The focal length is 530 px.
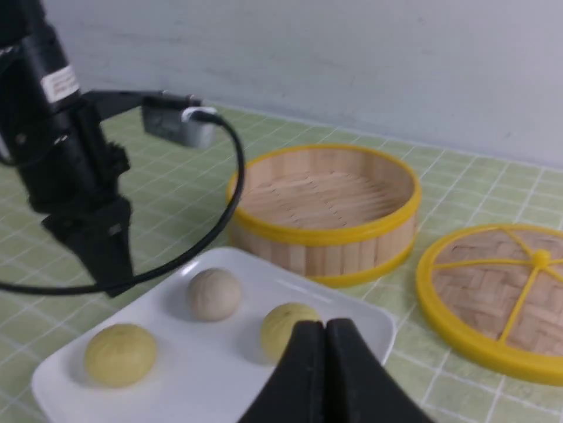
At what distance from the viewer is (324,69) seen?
0.832 m

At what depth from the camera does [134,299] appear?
51.8 cm

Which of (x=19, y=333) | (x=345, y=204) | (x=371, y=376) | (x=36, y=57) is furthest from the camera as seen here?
(x=345, y=204)

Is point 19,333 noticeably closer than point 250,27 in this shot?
Yes

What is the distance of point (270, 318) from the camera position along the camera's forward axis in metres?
0.426

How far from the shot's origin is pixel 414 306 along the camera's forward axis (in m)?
0.484

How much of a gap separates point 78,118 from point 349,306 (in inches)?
10.61

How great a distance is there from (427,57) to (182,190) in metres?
0.380

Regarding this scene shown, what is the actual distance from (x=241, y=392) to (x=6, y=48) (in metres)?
0.287

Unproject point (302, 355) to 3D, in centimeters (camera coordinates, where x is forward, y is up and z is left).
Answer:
(8.9, -2.4, -0.3)

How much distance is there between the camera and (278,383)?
79 millimetres

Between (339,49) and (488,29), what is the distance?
8.48 inches

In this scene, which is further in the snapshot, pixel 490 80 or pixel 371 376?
pixel 490 80

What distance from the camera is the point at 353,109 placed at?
33.02 inches

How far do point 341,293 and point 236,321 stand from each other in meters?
0.098

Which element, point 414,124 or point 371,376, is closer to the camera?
point 371,376

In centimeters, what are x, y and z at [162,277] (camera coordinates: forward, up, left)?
(54.3, -6.7, 12.2)

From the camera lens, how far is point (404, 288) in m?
0.507

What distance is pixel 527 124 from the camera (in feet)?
2.313

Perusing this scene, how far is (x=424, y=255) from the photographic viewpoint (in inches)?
20.47

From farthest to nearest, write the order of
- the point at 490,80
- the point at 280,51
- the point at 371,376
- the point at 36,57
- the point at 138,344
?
the point at 280,51
the point at 490,80
the point at 138,344
the point at 36,57
the point at 371,376

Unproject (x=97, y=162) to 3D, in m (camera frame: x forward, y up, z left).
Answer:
(0.342, 0.031, 0.118)

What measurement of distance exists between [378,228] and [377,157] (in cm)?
15.5
